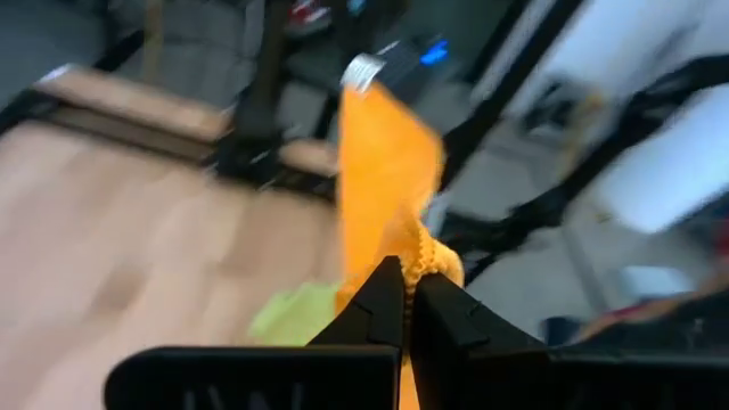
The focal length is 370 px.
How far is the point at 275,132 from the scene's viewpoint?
0.635 meters

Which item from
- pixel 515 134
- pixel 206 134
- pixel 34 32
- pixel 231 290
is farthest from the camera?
pixel 515 134

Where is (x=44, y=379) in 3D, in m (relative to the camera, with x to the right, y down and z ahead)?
(-0.362, 0.192, 0.409)

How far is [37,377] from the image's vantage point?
0.408 m

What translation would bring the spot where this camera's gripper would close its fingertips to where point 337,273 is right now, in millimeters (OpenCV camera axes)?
(-63, 94, 534)

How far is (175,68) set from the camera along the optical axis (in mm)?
2119

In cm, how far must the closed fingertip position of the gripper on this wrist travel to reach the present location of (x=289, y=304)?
46.0

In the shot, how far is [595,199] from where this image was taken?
286.0 centimetres

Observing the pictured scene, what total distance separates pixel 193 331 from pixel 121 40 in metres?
2.295

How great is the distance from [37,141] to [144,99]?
20.3cm

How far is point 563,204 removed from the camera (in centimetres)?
74.5

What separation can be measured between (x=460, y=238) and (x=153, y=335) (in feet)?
1.901

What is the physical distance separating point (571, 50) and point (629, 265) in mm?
1611

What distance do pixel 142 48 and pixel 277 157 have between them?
6.532ft

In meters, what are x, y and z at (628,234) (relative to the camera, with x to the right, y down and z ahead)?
(1.952, 0.190, 2.739)

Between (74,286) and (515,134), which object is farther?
(515,134)

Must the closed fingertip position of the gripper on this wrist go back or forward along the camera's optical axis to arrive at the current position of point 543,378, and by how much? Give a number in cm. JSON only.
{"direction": "back", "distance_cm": 7.4}

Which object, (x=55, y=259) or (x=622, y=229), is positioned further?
(x=622, y=229)

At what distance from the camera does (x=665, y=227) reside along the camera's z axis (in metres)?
2.756

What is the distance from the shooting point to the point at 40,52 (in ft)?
5.996

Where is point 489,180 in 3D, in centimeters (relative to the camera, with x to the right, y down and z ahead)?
(82.8, -19.3, 251.6)

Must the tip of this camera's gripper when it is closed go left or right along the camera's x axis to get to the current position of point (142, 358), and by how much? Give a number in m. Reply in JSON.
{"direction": "left", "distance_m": 0.032}

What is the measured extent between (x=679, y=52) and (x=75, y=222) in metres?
3.369

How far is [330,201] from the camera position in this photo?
747mm

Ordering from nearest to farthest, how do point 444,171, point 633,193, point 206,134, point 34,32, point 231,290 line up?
point 231,290 → point 444,171 → point 206,134 → point 34,32 → point 633,193

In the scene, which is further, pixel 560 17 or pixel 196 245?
pixel 196 245

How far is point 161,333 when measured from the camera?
0.483 metres
